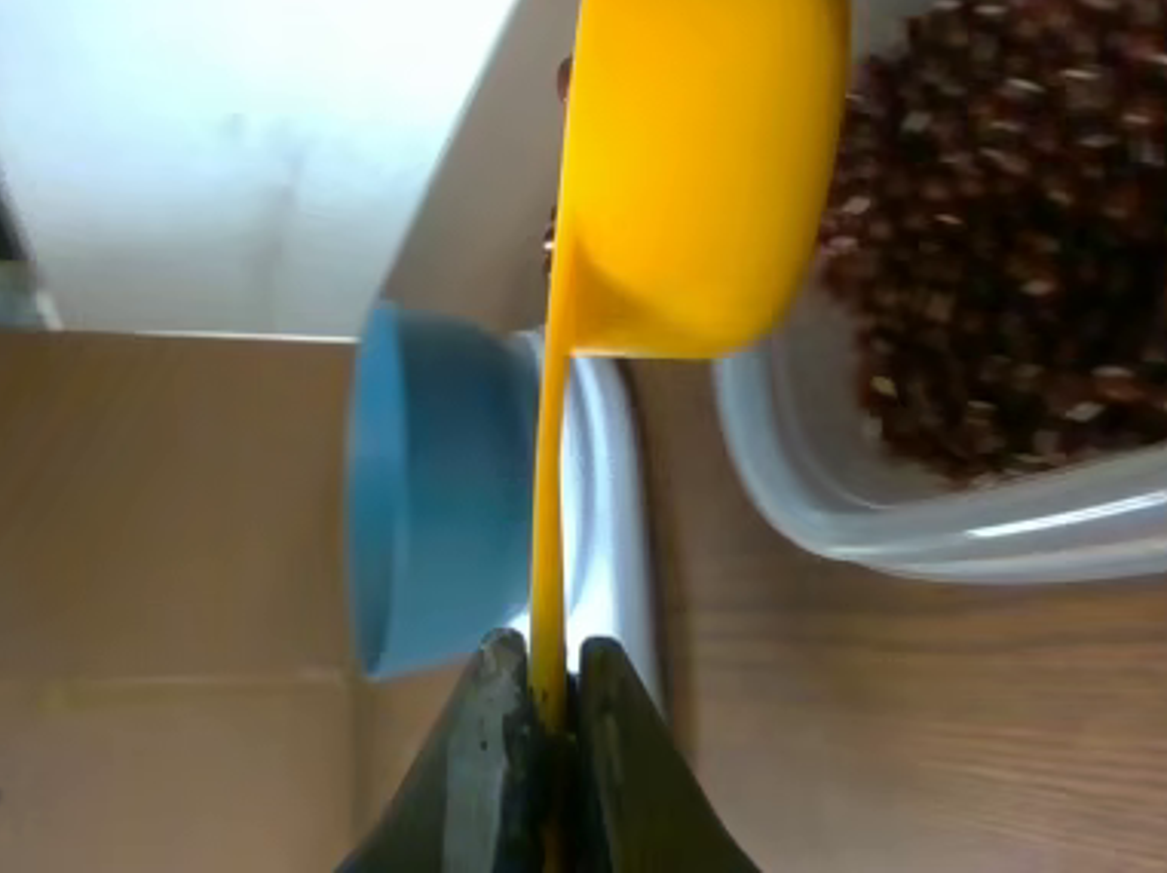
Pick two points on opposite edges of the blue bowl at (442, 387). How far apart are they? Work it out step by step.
True span ≈ 14.1 cm
Opposite edges: (429, 663), (446, 320)
Apparent span = √((446 - 429)² + (663 - 320)²) = 343 px
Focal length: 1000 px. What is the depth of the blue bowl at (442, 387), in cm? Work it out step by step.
Distance = focal length · true span / apparent span = 1000 · 14.1 / 343 = 41.1 cm
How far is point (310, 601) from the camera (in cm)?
118.5
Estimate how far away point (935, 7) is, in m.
0.19
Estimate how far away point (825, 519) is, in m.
0.17
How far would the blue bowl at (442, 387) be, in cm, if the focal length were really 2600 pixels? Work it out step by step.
Distance = focal length · true span / apparent span = 2600 · 14.1 / 343 = 106.9 cm
